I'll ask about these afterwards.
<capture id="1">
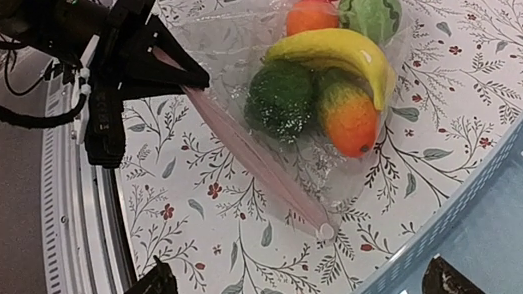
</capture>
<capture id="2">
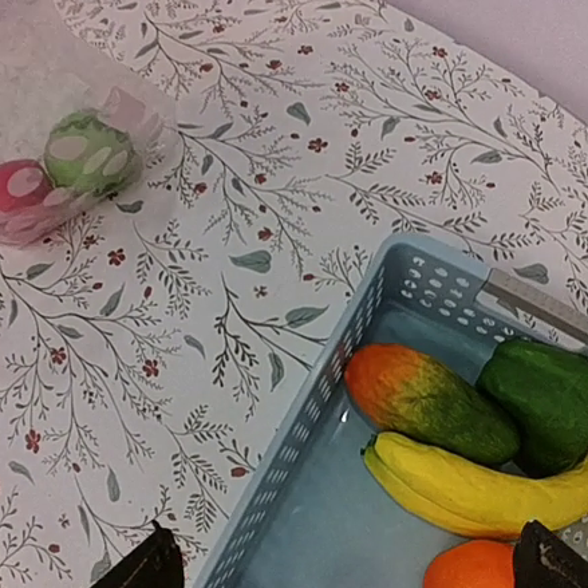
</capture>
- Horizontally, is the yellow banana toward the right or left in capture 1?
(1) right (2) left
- (1) right
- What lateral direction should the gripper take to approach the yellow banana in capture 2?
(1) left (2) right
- (2) right
